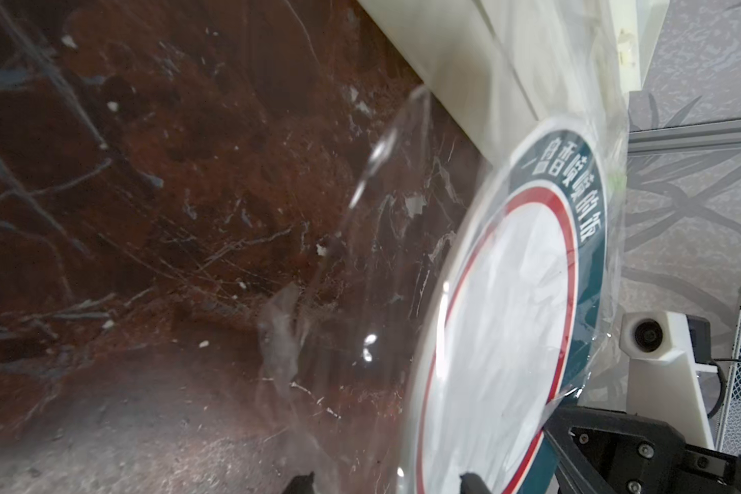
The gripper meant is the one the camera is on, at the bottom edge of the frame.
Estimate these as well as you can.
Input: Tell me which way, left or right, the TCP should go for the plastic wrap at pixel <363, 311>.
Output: left
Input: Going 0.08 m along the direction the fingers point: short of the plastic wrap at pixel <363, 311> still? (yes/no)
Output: yes
